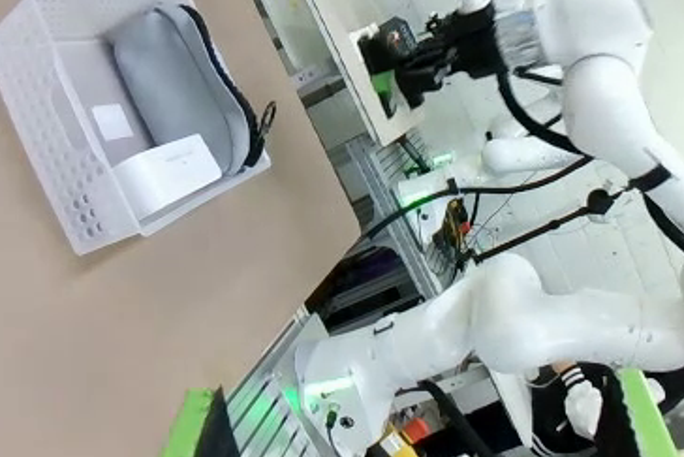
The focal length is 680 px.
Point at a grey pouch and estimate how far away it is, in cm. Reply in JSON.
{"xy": [183, 91], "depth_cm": 66.3}
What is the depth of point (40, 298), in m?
0.45
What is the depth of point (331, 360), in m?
1.00
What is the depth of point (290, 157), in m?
1.00
